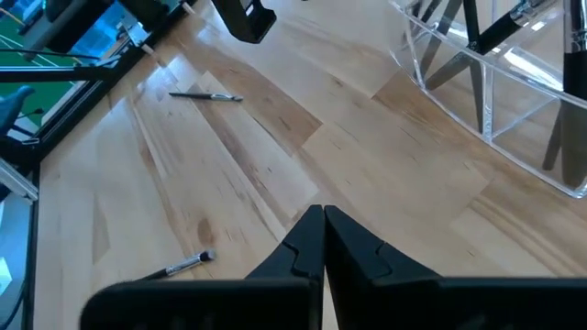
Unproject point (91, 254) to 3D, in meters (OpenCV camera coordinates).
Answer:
(-0.255, 0.109, 0.360)

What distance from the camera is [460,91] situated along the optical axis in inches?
8.86

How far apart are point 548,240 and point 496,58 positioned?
13.7 cm

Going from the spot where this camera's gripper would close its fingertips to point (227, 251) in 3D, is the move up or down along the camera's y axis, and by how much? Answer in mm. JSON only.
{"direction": "down", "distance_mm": 58}

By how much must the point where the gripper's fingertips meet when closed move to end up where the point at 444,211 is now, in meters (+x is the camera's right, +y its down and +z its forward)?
(0.084, 0.011, 0.084)

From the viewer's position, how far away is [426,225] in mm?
195

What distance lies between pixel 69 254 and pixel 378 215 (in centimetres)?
40.3

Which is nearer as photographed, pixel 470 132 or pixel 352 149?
pixel 470 132

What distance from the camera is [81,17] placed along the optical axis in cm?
79.2

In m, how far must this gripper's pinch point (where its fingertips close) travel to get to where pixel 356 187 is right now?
0.127

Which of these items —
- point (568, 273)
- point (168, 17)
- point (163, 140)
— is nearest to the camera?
point (568, 273)

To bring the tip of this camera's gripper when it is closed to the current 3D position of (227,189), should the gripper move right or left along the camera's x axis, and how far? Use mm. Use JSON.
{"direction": "left", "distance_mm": 82}

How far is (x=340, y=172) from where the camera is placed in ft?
0.800

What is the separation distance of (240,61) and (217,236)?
0.762 feet

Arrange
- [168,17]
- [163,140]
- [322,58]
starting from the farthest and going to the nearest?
[168,17], [163,140], [322,58]

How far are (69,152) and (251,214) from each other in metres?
0.461

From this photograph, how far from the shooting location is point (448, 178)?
201 millimetres

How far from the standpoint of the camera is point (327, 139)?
26.6cm

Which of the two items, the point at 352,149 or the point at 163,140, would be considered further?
the point at 163,140

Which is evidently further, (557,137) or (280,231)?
(280,231)

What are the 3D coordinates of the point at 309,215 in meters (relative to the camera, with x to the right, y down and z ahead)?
(0.003, 0.016, 0.094)

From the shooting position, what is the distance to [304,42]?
34.4 cm

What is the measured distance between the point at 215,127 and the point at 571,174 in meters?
0.319

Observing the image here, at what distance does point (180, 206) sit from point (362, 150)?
20.4 centimetres

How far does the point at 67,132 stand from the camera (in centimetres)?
57.2

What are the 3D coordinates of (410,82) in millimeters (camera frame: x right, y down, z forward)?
(94, -70, 250)

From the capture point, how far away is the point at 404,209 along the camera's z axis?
206mm
